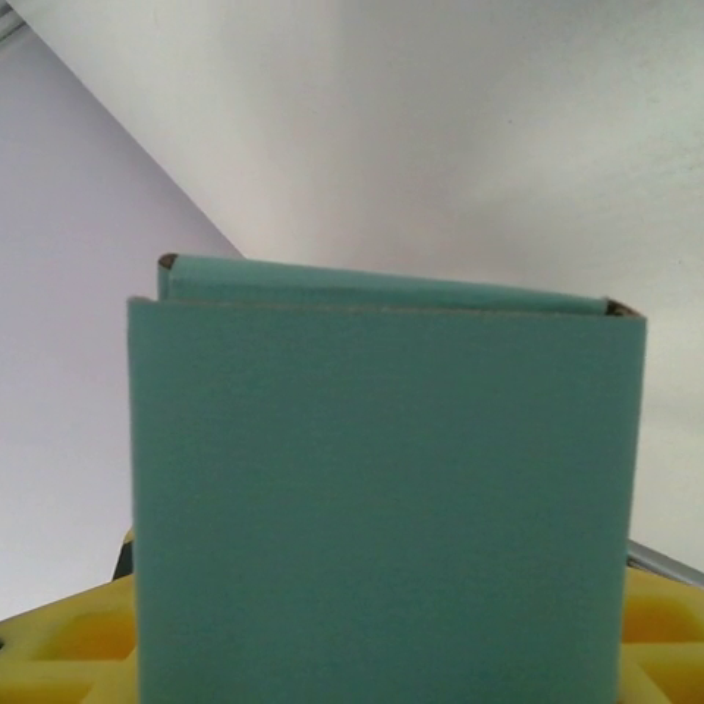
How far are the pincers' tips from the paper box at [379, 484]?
roughly 2 inches
